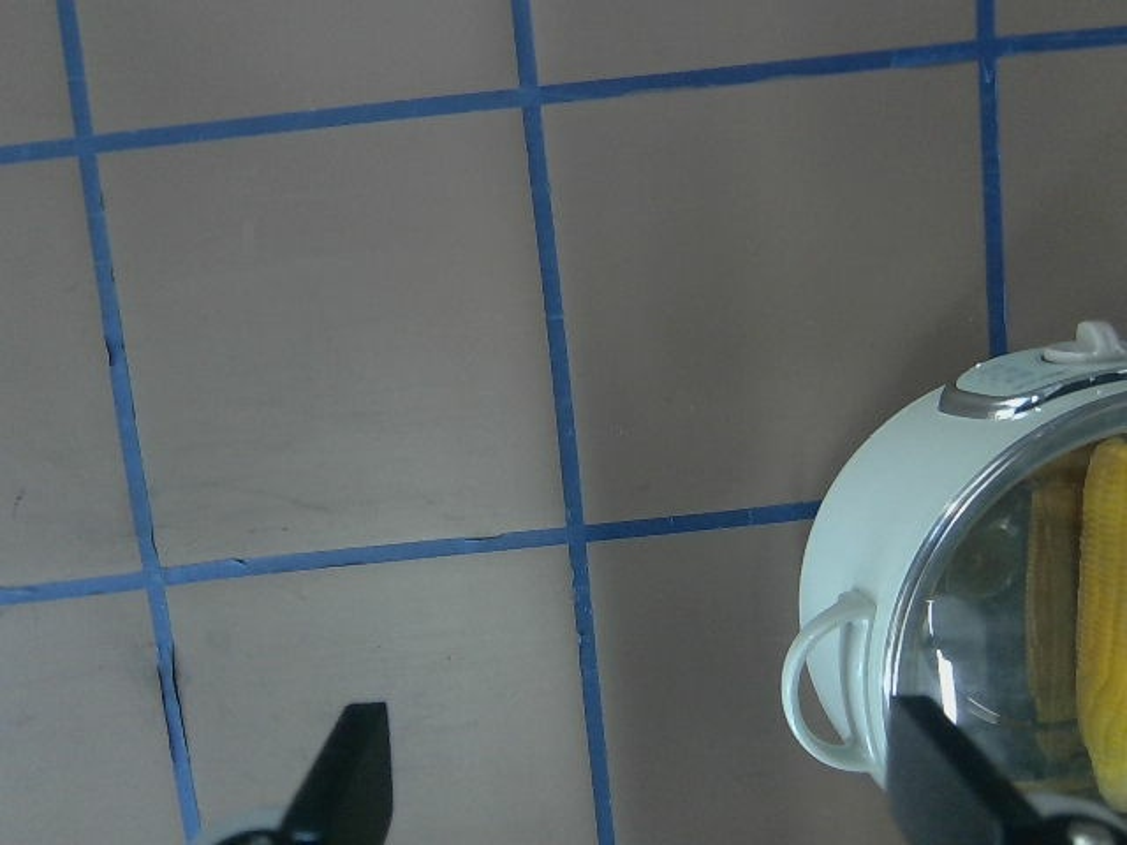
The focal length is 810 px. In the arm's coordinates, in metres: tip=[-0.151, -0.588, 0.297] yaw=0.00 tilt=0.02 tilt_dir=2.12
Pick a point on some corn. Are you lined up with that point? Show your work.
Corn: at (1101, 606)
Where the gripper would land: (596, 480)
Offset right in the picture ≈ 0.235 m
Offset up in the picture ≈ -0.050 m
Picture right, in the arm's axes = (cos(yaw), sin(yaw)) = (cos(0.00), sin(0.00)) = (1.000, 0.000)
Picture up, in the arm's axes = (-sin(yaw), cos(yaw)) = (0.000, 1.000)
Move = offset right × picture right + offset up × picture up = 0.235 × (1.000, 0.000) + (-0.050) × (0.000, 1.000) = (0.235, -0.050) m
New position = tip + move = (-0.151, -0.588) + (0.235, -0.050) = (0.084, -0.638) m
Distance to move = √(0.235² + (-0.050)²) = 0.240 m
Lined up (within 0.02 m)? 0.240 ≥ 0.02, so no
